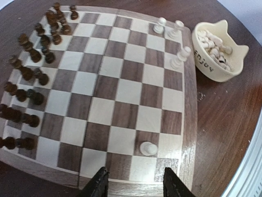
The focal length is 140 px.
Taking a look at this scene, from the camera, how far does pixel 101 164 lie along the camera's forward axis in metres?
0.142

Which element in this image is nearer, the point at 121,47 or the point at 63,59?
the point at 63,59

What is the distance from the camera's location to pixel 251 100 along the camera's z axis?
246 mm

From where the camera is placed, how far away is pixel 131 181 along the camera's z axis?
142mm

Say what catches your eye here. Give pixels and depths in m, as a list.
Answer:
- board (123, 84): 0.174 m
- cat-eared bowl (217, 53): 0.227 m

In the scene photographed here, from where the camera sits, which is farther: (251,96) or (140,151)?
(251,96)

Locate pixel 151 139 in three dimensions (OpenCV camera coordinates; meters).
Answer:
(0.020, 0.044, 0.161)

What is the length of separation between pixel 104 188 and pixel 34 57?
187 mm

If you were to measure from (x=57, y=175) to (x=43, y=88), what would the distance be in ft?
0.361

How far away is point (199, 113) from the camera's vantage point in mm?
210

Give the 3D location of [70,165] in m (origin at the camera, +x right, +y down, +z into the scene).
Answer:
(-0.073, 0.072, 0.135)

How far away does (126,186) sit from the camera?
0.455 ft

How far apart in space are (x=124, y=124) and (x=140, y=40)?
13.0 centimetres

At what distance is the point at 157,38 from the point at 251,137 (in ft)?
0.918

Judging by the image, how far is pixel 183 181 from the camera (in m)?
0.151

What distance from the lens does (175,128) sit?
0.557 feet

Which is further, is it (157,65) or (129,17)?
(129,17)

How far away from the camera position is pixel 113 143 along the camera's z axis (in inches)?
5.96
